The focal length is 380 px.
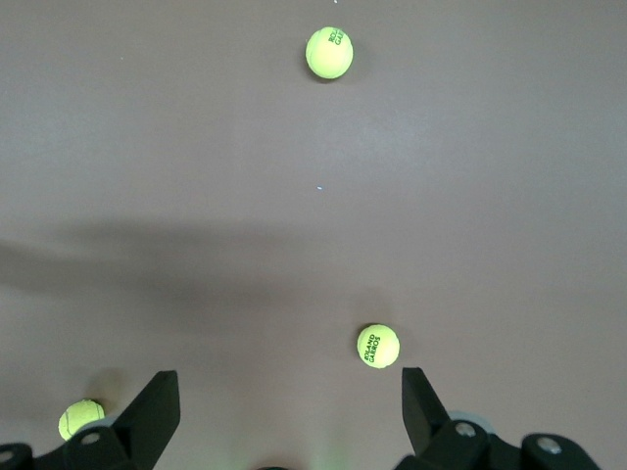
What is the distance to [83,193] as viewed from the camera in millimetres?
616

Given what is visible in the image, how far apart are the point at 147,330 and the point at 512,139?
27.14 inches

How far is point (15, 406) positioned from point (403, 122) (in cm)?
83.7

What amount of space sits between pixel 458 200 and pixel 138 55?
1.828 feet

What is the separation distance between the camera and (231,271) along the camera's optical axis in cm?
63.8

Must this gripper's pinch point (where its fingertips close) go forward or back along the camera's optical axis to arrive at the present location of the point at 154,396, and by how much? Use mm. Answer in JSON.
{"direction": "back", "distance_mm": 32}

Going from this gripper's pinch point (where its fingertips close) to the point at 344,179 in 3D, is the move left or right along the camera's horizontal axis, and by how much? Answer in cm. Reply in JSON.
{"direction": "right", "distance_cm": 5.7}

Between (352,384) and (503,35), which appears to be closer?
(503,35)

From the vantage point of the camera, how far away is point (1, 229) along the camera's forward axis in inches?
24.56

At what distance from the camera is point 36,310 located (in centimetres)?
64.7

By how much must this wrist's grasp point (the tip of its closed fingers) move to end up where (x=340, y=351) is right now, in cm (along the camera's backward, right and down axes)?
(-49.8, 5.4, 14.0)

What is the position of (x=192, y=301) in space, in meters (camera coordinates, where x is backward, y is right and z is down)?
(-0.646, -0.210, 0.110)

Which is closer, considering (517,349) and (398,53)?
(398,53)

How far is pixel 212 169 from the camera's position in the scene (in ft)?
2.005

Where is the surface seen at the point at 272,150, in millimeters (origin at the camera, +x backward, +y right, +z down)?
(-607, -69, -138)

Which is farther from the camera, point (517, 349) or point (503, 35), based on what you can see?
point (517, 349)

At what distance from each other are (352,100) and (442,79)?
0.145 meters

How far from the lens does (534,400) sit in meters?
0.681

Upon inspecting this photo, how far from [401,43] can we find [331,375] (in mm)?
561

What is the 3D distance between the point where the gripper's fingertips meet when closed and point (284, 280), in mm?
479

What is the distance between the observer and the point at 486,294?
0.647 metres

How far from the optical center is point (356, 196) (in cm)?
61.9

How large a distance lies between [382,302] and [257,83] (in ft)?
1.348

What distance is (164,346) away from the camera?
65.8 centimetres

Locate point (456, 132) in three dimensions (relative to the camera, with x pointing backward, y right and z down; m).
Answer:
(-0.604, 0.224, -0.166)
